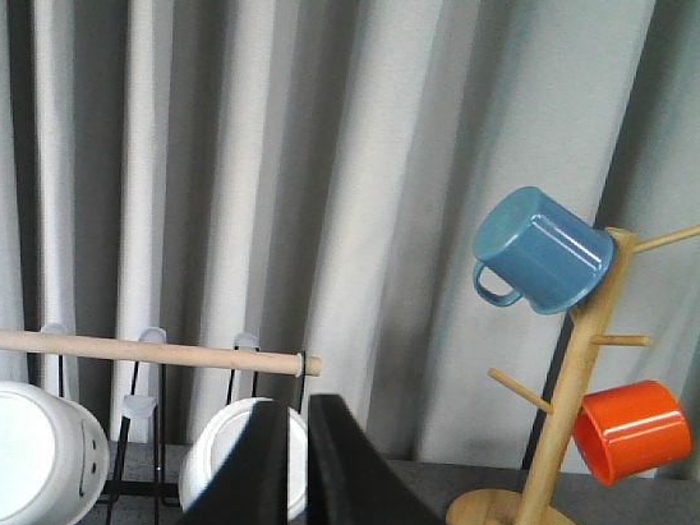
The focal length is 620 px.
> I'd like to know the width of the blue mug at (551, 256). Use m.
Just about 0.093 m.
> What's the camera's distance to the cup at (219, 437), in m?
The depth is 0.377 m.
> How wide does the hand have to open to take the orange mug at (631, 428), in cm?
Maybe 8.0 cm.
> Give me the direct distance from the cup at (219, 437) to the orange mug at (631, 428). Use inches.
About 12.6 in, straight-line.
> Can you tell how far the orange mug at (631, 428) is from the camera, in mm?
Its depth is about 484 mm.
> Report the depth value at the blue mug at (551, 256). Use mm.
The camera is 428 mm from the blue mug at (551, 256).
